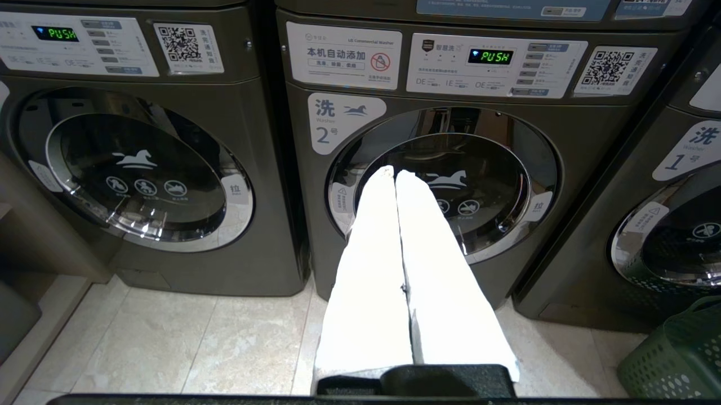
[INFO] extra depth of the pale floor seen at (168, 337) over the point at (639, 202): 422 mm
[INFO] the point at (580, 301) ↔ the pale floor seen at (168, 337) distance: 1335 mm
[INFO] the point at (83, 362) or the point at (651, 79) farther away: the point at (83, 362)
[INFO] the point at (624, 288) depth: 1054 mm
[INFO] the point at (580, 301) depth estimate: 1143 mm
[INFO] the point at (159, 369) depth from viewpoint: 1165 mm
